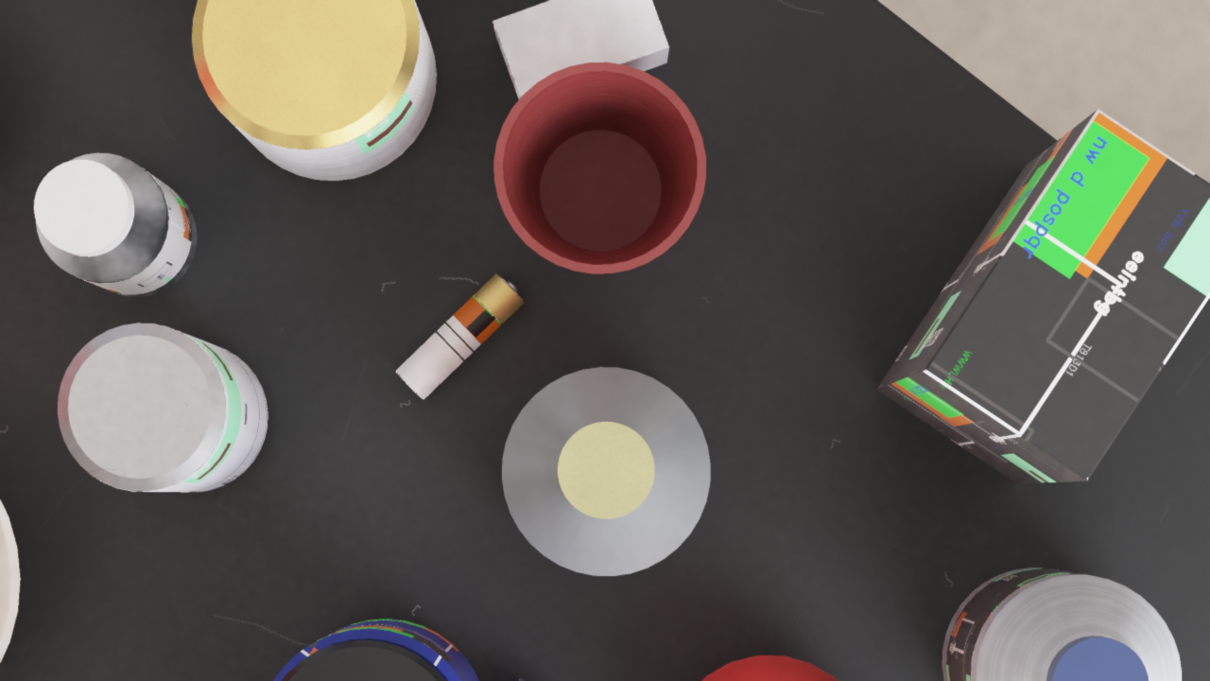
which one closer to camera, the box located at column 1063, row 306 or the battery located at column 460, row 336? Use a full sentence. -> In the comparison between the box located at column 1063, row 306 and the battery located at column 460, row 336, the closer to the camera is the box.
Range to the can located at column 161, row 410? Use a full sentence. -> The can located at column 161, row 410 sits 99.6 centimetres from the camera.
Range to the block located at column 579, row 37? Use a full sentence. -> The block located at column 579, row 37 is at a depth of 109.5 centimetres.
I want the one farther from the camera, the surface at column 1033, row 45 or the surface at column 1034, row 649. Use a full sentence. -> Of the pair the surface at column 1033, row 45 and the surface at column 1034, row 649, the one farther out is the surface at column 1033, row 45.
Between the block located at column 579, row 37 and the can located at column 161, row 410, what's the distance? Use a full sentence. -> From the block located at column 579, row 37 to the can located at column 161, row 410 it is 20.7 centimetres.
